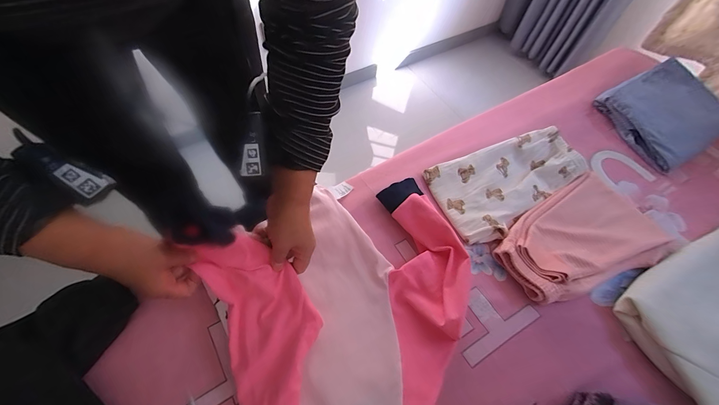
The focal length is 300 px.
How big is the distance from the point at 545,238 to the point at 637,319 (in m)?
0.146

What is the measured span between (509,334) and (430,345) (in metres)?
0.114

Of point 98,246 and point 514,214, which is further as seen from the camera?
point 514,214

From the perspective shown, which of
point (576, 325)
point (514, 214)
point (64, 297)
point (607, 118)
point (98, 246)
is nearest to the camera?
point (98, 246)

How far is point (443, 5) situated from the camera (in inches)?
47.05

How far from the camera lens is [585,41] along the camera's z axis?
117.1 cm

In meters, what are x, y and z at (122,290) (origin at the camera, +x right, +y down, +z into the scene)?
(-0.308, 0.114, 0.394)

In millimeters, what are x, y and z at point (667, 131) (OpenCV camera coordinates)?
(591, -137, 580)

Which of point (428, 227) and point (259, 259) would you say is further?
point (428, 227)

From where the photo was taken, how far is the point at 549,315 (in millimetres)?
422

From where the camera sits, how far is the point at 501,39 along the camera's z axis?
1.416m

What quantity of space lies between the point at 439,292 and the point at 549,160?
1.069 ft

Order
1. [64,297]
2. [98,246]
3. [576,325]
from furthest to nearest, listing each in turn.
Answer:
[576,325]
[64,297]
[98,246]

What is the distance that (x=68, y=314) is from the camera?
360mm

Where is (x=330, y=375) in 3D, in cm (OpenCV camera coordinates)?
(-3.5, 21.0, 36.7)

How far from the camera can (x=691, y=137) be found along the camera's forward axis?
58.6 centimetres

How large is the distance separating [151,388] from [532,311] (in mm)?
496

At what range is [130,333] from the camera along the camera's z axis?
14.83 inches

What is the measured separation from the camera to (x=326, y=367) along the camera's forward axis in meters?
0.372

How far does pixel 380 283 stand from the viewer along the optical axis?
42.1cm

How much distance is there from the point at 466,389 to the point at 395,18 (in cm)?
126.3

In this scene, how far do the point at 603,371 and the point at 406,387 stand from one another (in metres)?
0.254
